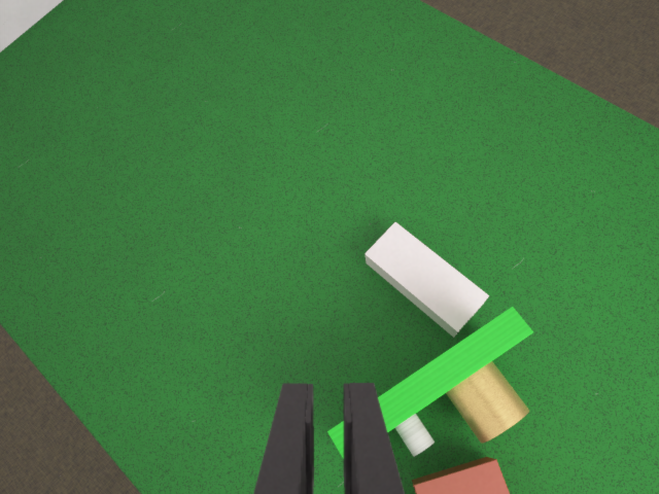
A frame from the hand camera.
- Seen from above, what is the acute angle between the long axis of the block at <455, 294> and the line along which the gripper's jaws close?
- 44 degrees
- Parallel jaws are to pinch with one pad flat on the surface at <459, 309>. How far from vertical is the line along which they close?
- 0 degrees
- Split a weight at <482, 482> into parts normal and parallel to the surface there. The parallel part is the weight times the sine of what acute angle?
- 0 degrees
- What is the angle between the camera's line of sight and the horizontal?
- 68 degrees
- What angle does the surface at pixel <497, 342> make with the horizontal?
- 0 degrees
